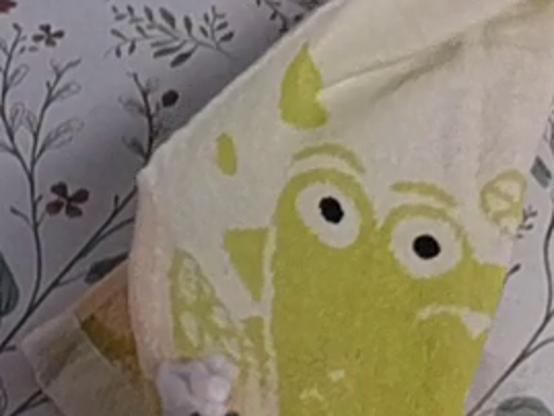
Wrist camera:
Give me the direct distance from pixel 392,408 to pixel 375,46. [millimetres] 125
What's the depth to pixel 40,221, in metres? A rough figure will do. 0.22
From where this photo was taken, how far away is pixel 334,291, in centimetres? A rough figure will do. 21
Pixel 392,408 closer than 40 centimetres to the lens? yes
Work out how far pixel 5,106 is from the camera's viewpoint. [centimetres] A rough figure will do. 24
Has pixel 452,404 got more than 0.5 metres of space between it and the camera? no
